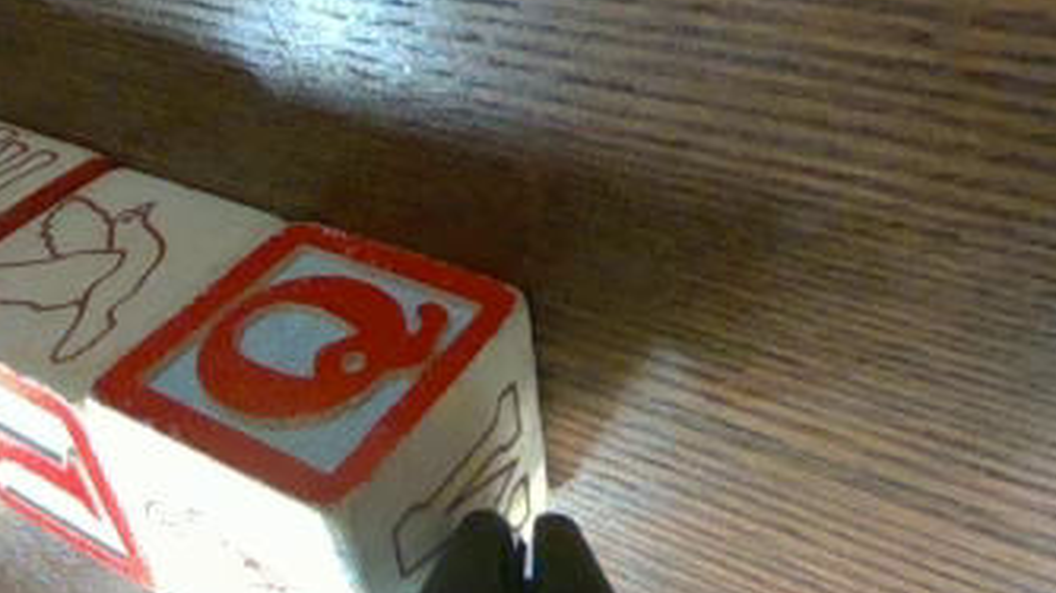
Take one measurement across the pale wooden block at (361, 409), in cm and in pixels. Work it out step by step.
Actual size ≈ 3.4 cm
Endpoints: (212, 535), (508, 286)
Size in pixels = √((508 - 212)² + (535 - 286)²) = 387 px
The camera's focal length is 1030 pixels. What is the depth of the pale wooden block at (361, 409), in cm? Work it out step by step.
Distance = focal length · actual size / size in pixels = 1030 · 3.4 / 387 = 9.0 cm
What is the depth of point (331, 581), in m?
0.085
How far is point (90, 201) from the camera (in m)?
0.116
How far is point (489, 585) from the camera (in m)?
0.077
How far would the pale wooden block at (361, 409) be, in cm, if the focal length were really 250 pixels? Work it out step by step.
Distance = focal length · actual size / size in pixels = 250 · 3.4 / 387 = 2.2 cm
